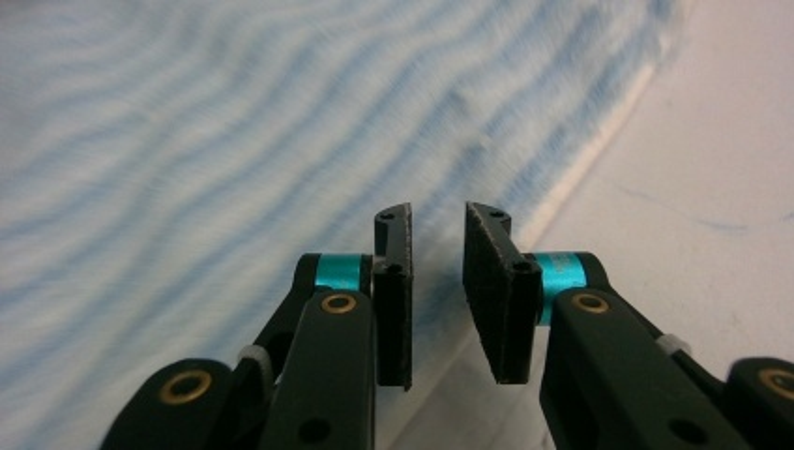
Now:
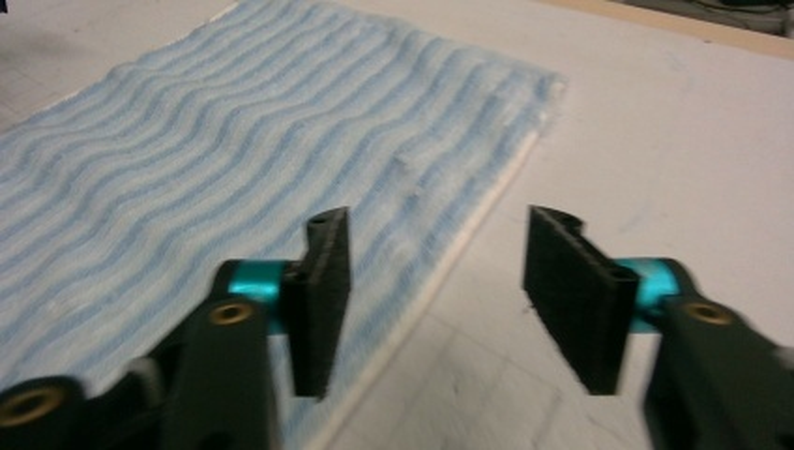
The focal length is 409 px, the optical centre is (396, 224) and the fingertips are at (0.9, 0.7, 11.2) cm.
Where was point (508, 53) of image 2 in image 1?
out of view
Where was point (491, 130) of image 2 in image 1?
[589, 59]
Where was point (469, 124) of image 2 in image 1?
[556, 50]
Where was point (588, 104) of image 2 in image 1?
[734, 25]
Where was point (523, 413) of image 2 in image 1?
out of view
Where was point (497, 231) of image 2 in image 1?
[596, 203]
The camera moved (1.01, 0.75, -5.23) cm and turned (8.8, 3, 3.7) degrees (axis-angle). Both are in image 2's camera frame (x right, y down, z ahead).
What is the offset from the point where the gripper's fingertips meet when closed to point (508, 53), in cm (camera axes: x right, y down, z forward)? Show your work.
Same point in image 1: out of view, so can't triangulate
Estimated depth ≈ 26.4 cm
Right of the camera = (x − centre x) × depth ÷ focal length = (508 − 396) × 26.4 ÷ 409 = 7.2 cm
Down from the camera = (y − centre y) × depth ÷ focal length = (53 − 224) × 26.4 ÷ 409 = -11.0 cm
From the fingertips = (right, down, depth) − fingertips = (7.2, -11.0, 26.4) − (0.9, 0.7, 11.2) = (6.3, -11.7, 15.2) cm
Between the fingers? no
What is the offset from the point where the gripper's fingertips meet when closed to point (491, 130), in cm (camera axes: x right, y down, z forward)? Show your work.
Same point in image 1: (589, 59)
Lens distortion: small
With the camera's turn undone = (589, 59) rotated by (-8.8, -3, -3.7) degrees = (547, 121)
Shift in x = 547 − 491 = 56 px
Pixels from centre = 547 − 396 = 151 px
Depth = (focal length × move right − pixels from centre × move ahead) ÷ shift = (409 × 1.01 − 151 × (-5.23)) ÷ 56 = (413.09 − (-789.73)) ÷ 56 = 1202.82 ÷ 56 = 21.5 cm
Right of the camera = (x − centre x) × depth ÷ focal length = (491 − 396) × 21.5 ÷ 409 = 5.0 cm
Down from the camera = (y − centre y) × depth ÷ focal length = (130 − 224) × 21.5 ÷ 409 = -4.9 cm
From the fingertips = (right, down, depth) − fingertips = (5.0, -4.9, 21.5) − (0.9, 0.7, 11.2) = (4.1, -5.6, 10.3) cm
Between the fingers? no
